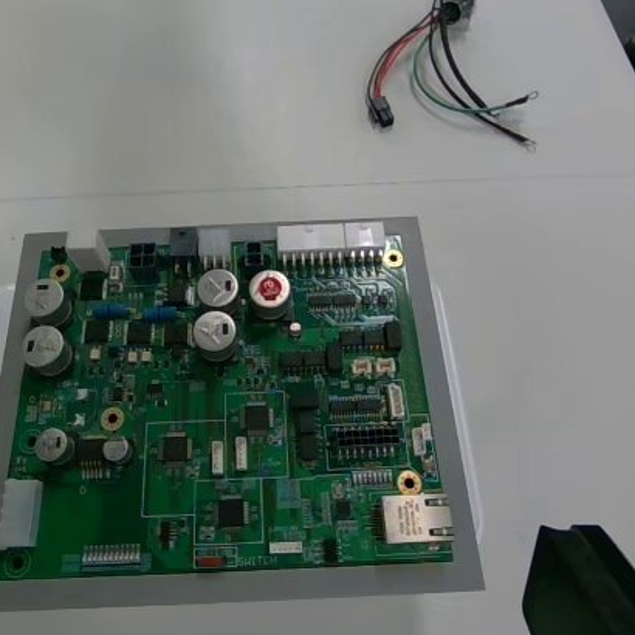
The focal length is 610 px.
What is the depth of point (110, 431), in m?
0.252
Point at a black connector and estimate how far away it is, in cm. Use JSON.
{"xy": [380, 110], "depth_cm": 50.6}
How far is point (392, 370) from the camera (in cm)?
25.7
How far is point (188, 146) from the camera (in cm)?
50.1
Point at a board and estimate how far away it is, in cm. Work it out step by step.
Position in the image: (274, 451)
Endpoints: (17, 415), (425, 397)
Size in pixels = sqrt((425 - 17)^2 + (415 - 397)^2) = 408 px
Physical size: about 17.2 cm
Depth = focal length * physical size / size in pixels = 610 * 17.2 / 408 = 25.7 cm
